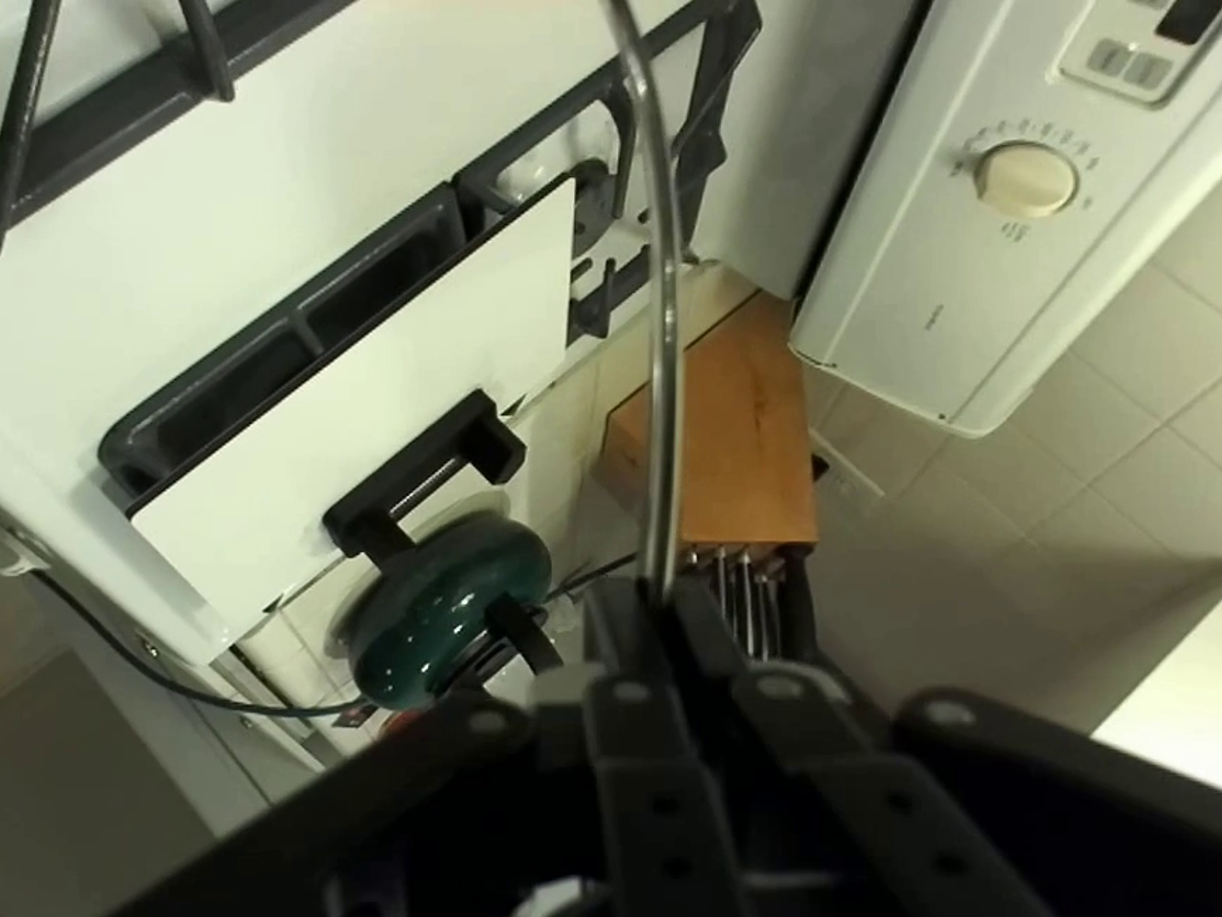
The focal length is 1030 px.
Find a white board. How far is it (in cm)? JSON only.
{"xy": [378, 407], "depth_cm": 61.9}
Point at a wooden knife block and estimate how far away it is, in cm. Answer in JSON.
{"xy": [745, 421], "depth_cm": 97.6}
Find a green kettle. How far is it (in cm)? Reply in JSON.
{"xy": [441, 606], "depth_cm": 89.8}
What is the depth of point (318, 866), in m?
0.095
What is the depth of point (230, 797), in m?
1.595
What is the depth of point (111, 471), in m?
0.525
